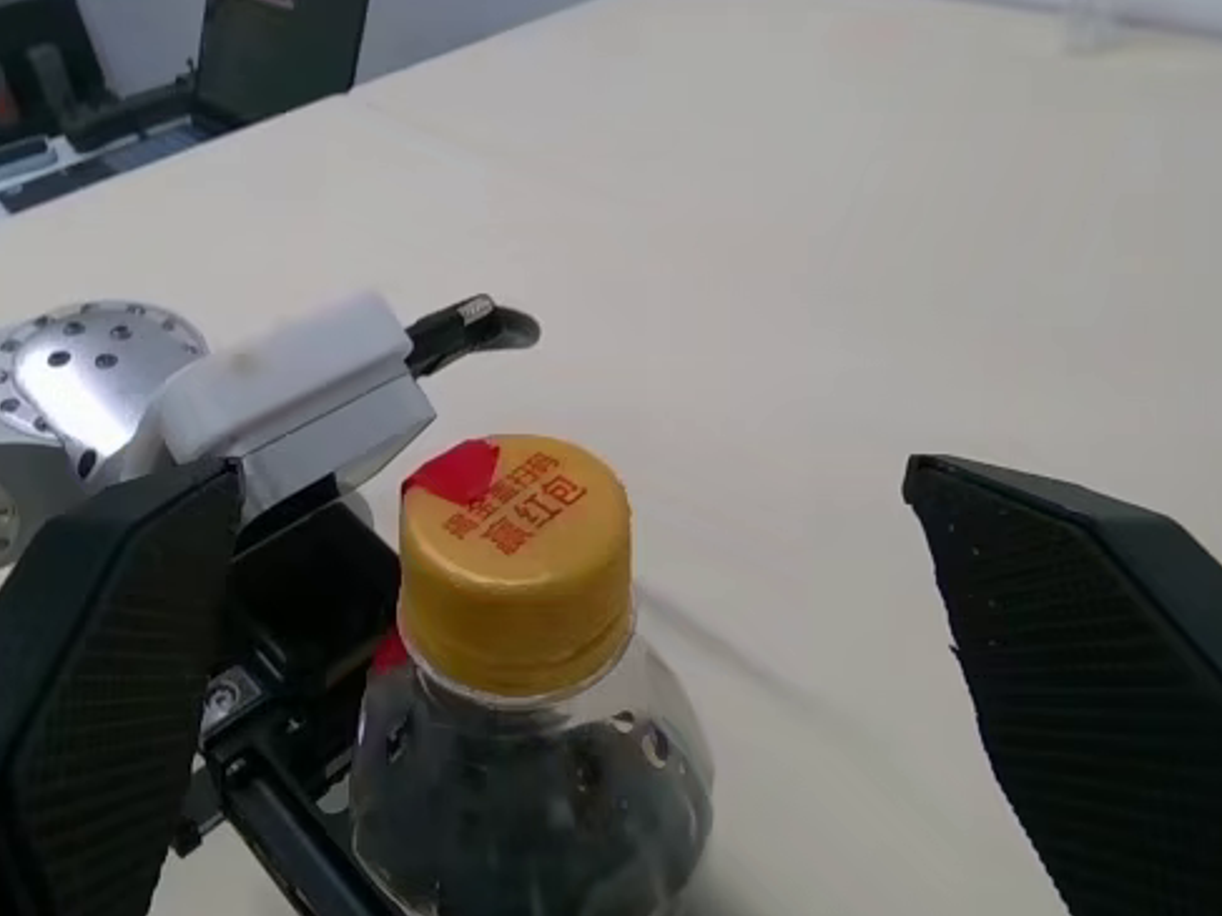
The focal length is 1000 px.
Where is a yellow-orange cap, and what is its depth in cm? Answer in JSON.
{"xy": [518, 560], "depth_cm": 11.2}
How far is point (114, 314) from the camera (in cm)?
25.5
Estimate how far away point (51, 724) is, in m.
0.060
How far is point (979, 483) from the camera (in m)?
0.091
